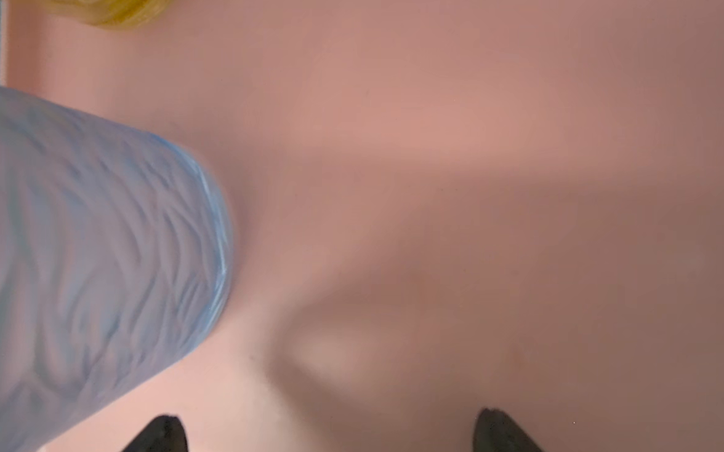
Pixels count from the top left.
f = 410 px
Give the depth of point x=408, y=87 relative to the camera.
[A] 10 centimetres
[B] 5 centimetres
[A]
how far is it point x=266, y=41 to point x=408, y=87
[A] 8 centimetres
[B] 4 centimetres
[B]
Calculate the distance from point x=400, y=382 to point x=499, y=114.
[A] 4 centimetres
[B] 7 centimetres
[B]
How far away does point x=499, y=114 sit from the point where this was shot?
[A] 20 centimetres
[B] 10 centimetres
[B]
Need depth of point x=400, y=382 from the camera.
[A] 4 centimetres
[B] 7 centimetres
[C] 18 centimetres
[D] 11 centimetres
[D]
